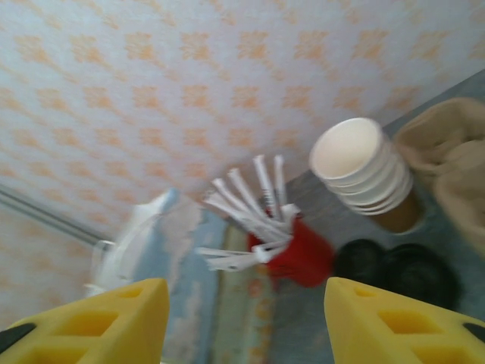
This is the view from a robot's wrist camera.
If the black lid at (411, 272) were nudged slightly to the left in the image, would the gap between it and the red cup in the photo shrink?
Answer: yes
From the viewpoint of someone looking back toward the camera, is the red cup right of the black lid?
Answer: yes
